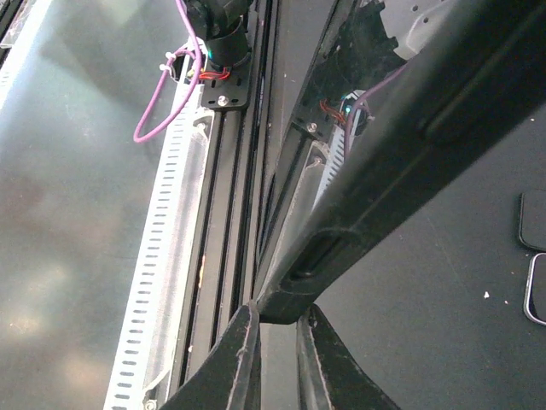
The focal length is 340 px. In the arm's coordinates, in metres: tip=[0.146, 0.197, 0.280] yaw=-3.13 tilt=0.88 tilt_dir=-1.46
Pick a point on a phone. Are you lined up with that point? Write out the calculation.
Phone: pixel (535, 289)
Going straight down, the gripper lands at: (279, 322)
Error right in the image ≈ 0.222 m
Error up in the image ≈ 0.048 m
Image right, in the arm's axes = (cos(yaw), sin(yaw)) = (cos(-3.13), sin(-3.13)) = (-1.000, -0.012)
Image up, in the arm's axes = (-sin(yaw), cos(yaw)) = (0.012, -1.000)
Move = error right · image right + error up · image up = 0.222 · (-1.000, -0.012) + 0.048 · (0.012, -1.000) = (-0.221, -0.051) m
Target = tip + move = (0.146, 0.197) + (-0.221, -0.051) = (-0.075, 0.146) m
Distance to move = √((-0.221)² + (-0.051)²) = 0.227 m
Lined up (within 0.02 m)? 0.227 ≥ 0.02, so no
